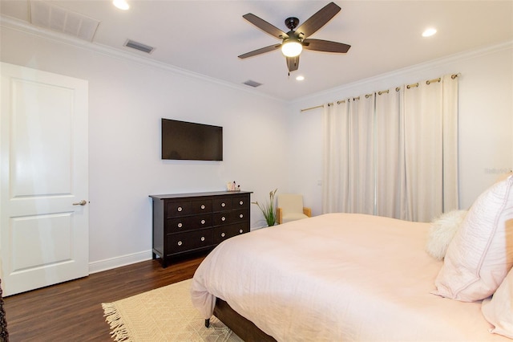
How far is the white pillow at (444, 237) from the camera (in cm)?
140.3
